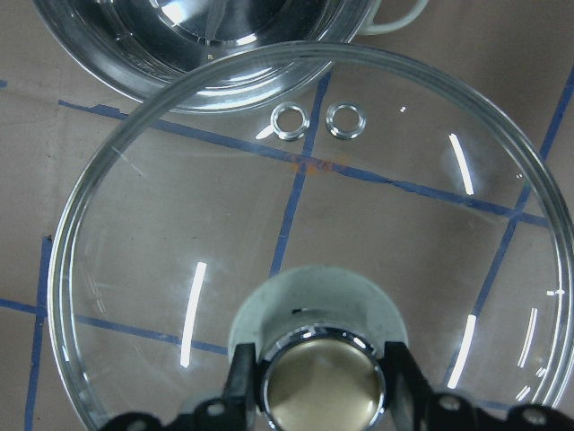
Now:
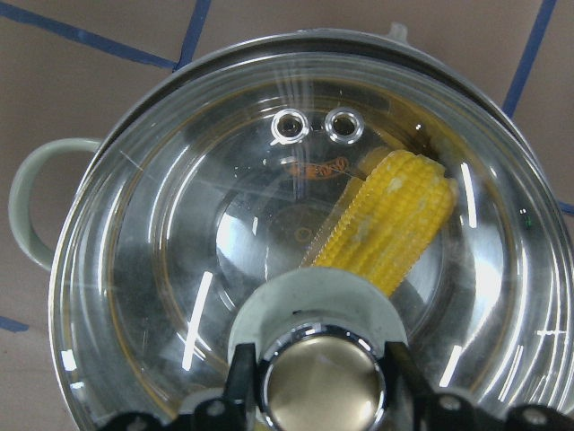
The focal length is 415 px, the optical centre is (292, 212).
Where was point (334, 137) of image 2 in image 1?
moved
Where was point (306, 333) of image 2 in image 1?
moved
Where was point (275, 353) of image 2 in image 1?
moved
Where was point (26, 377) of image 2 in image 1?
[13, 129]
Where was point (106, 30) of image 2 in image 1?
out of view
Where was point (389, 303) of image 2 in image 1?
moved
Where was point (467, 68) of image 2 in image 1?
out of view
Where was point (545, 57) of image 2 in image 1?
out of view
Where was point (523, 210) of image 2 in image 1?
out of view
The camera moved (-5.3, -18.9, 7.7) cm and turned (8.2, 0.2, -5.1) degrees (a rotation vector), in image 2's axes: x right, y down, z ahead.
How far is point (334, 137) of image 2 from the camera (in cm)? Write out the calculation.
Same point in image 1: it moved, so can't triangulate
Estimated depth ≈ 24.9 cm
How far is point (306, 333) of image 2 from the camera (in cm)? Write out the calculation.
Same point in image 1: it moved, so can't triangulate
Estimated depth ≈ 14.3 cm
